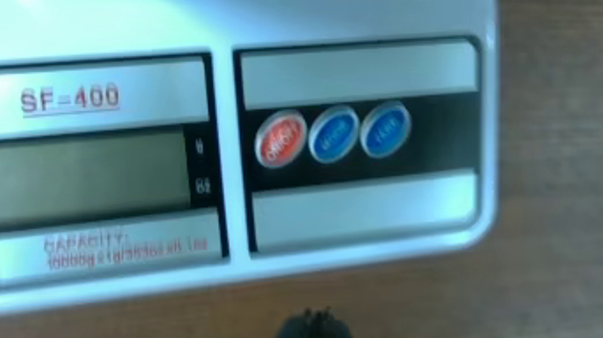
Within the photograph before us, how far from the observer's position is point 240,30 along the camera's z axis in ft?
0.465

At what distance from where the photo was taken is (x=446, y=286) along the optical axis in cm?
18.5

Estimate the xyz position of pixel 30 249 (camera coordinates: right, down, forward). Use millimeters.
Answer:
(-67, 20, 144)

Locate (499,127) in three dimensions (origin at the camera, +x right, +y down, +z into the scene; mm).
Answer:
(64, -13, 182)

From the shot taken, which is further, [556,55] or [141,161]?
[556,55]

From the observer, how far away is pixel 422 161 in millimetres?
158

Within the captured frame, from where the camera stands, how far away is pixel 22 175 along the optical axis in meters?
0.140

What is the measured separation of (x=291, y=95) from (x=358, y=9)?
0.028 metres

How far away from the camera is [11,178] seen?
0.140 metres

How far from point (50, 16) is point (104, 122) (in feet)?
0.090

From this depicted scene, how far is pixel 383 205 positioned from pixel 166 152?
2.36 inches

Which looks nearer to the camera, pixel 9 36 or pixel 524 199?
pixel 9 36

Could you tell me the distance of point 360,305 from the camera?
7.10 inches

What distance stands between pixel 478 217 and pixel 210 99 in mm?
83

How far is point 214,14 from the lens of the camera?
0.140 meters

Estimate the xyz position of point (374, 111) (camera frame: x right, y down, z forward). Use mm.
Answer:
(20, -15, 152)

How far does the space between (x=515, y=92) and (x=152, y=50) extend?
11.4cm

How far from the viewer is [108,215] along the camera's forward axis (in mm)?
146

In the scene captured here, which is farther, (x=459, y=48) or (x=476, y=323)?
(x=476, y=323)

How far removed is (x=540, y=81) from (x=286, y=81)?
0.295 feet

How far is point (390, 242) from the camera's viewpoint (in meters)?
0.162
